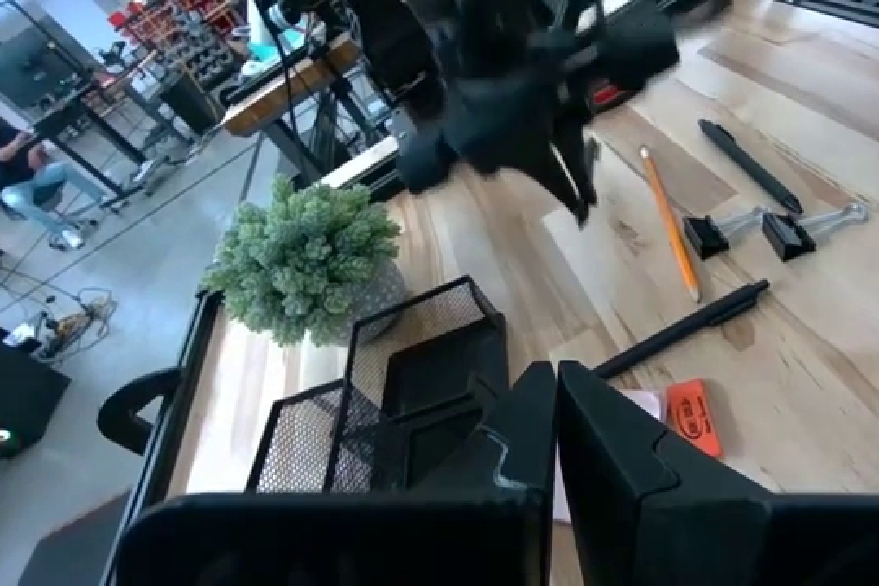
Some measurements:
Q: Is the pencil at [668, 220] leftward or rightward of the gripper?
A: Right for the pencil at [668, 220].
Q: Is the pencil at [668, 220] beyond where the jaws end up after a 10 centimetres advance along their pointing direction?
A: yes
